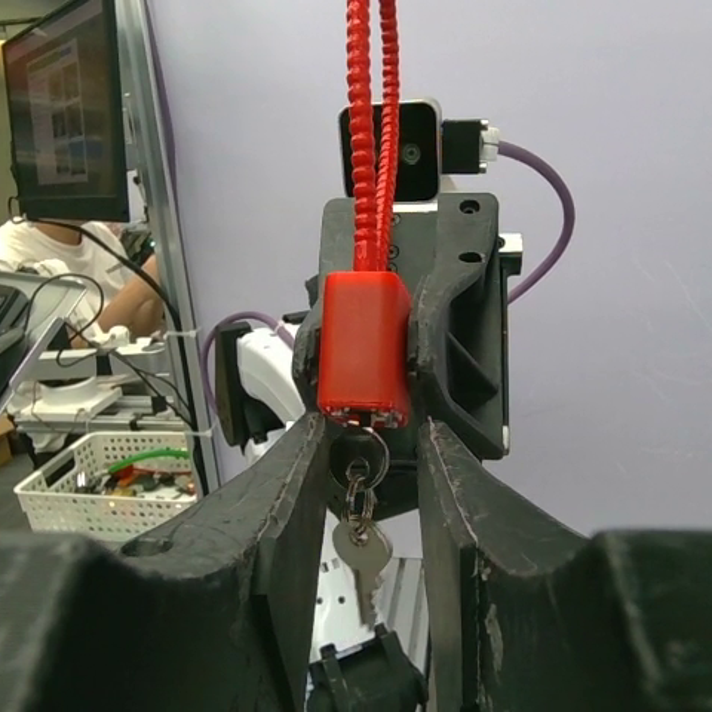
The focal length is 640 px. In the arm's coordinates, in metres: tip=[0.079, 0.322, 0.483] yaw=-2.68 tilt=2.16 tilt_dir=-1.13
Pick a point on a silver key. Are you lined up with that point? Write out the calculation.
Silver key: at (365, 549)
Where the gripper would land if lowered vertically: (371, 430)
Gap right in the image ≈ -0.002 m
Gap up in the image ≈ -0.009 m
Image right, in the arm's axes = (cos(yaw), sin(yaw)) = (cos(-2.68), sin(-2.68)) = (-0.895, -0.445)
Image up, in the arm's axes = (-sin(yaw), cos(yaw)) = (0.445, -0.895)
Move = gap right × image right + gap up × image up = -0.002 × (-0.895, -0.445) + (-0.009) × (0.445, -0.895) = (-0.002, 0.009) m
New position = tip + move = (0.079, 0.322) + (-0.002, 0.009) = (0.077, 0.331) m
Distance to move = √((-0.002)² + 0.009²) = 0.009 m
Lined up (within 0.02 m)? 0.009 < 0.02, so yes
